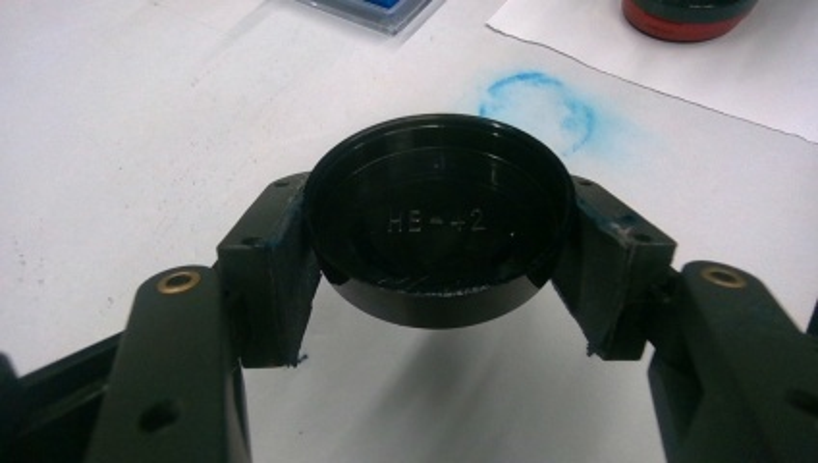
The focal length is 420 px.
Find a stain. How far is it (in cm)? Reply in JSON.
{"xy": [535, 103], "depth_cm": 17.4}
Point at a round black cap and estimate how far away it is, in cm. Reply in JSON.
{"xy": [438, 207], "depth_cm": 10.5}
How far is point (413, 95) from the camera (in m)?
0.186
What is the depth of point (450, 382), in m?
0.125
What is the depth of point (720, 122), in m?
0.157
